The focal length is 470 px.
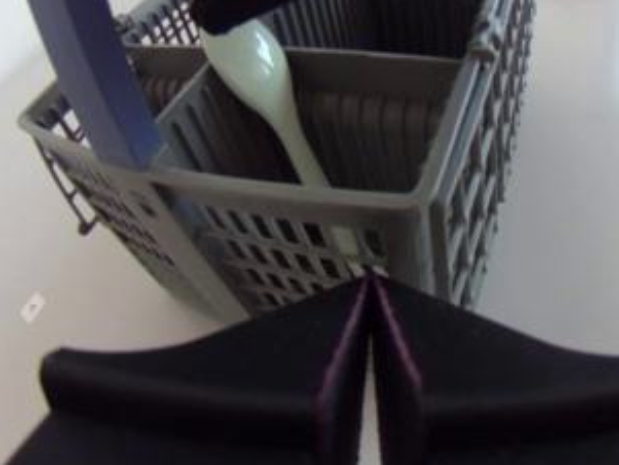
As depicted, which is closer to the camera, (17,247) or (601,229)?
(601,229)

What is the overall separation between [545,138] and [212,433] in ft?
0.81

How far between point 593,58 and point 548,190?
132 millimetres

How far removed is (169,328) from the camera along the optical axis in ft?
0.73

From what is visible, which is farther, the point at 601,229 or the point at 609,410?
the point at 601,229

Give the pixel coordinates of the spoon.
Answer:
(253,73)

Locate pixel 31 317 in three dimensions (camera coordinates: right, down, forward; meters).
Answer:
(-0.170, 0.057, 0.247)

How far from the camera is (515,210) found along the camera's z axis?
0.21 meters

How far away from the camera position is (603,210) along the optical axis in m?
0.20

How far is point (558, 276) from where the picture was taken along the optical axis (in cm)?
18.5

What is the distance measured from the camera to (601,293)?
0.569ft

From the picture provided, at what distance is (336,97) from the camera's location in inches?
6.39

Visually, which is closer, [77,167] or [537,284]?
[77,167]

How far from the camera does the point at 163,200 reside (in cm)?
11.5

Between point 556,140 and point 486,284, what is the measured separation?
3.95 inches

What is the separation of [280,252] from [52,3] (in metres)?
0.08

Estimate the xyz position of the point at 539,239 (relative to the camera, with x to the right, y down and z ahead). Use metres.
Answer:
(0.106, 0.006, 0.198)

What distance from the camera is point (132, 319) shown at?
0.753 ft

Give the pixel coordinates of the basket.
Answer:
[346,219]
